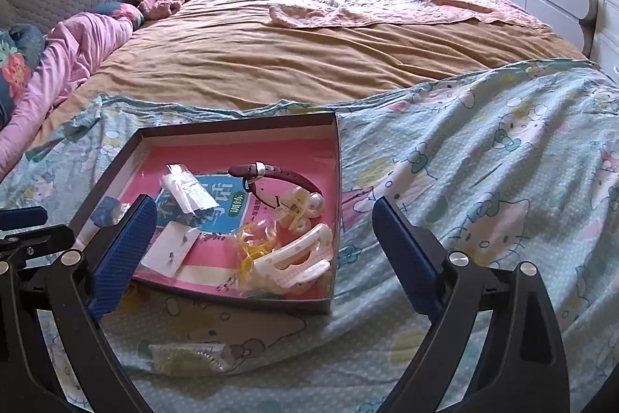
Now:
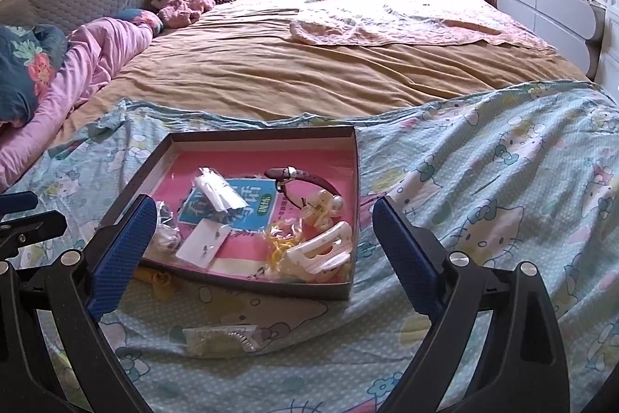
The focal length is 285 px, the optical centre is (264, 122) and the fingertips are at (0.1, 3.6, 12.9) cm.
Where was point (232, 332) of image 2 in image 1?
[198, 351]
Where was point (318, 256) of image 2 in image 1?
[292, 266]
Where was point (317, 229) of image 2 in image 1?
[292, 233]
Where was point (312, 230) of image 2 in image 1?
[287, 233]
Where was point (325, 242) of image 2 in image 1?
[300, 250]
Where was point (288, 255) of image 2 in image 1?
[256, 267]
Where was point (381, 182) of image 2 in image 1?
[368, 174]
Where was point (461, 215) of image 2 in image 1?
[460, 212]
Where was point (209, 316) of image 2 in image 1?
[177, 330]
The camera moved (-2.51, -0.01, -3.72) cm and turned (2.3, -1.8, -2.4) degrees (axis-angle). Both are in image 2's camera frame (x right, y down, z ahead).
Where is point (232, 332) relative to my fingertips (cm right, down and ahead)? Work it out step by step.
Match in image 1: (198, 351)
Lens distortion: too large to triangulate
Depth: about 19.0 cm
Right of the camera: about -2.7 cm
Down from the camera: about 17.6 cm
From the fingertips = (right, down, depth) - fingertips = (-2.7, 17.6, 19.0) - (0.1, 3.6, 12.9) = (-2.8, 14.0, 6.1) cm
Between the fingers? no
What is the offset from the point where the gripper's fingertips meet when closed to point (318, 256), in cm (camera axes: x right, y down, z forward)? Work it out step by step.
Match in image 1: (292, 266)
Lens distortion: noticeable, but triangulation still works here
With the camera's turn undone = (292, 266) rotated by (-2.3, 1.8, 2.4) degrees = (295, 282)
Disparity in y = 282 - 256 = 26 px
Pixels from centre = 282 - 122 = 160 px
Depth = (focal length * move down - pixels from centre * move ahead) / disparity = (285 * (-0.01) - 160 * (-3.72)) / 26 = (-2.85 - (-595.2)) / 26 = 592.35 / 26 = 22.8 cm
Right of the camera: about 4.8 cm
Down from the camera: about 11.8 cm
From the fingertips = (right, down, depth) - fingertips = (4.8, 11.8, 22.8) - (0.1, 3.6, 12.9) = (4.7, 8.2, 9.9) cm
Between the fingers? no
